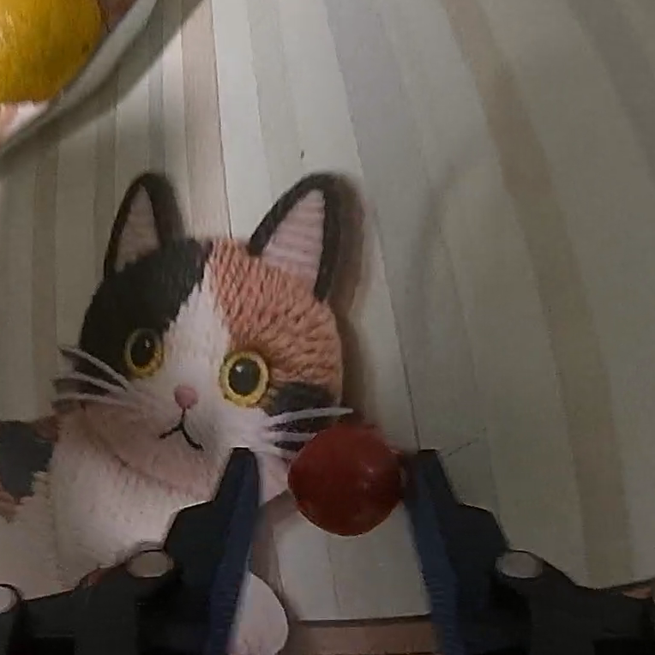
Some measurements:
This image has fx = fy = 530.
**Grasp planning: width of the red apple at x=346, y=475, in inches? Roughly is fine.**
1 inch

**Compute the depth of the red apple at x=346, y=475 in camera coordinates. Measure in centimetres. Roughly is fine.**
12 centimetres

